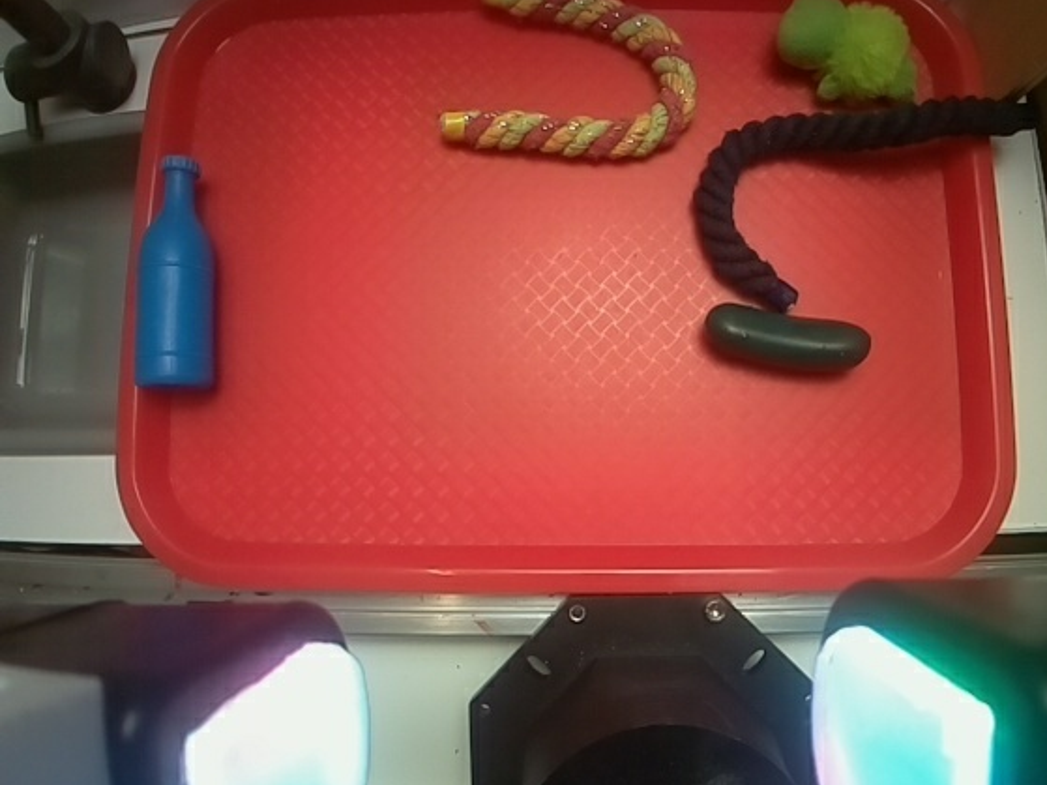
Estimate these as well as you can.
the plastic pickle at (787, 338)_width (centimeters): 2
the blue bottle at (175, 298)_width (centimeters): 3
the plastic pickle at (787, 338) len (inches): 3
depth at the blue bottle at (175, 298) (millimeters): 277
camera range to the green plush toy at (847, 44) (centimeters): 27
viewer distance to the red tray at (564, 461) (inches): 11
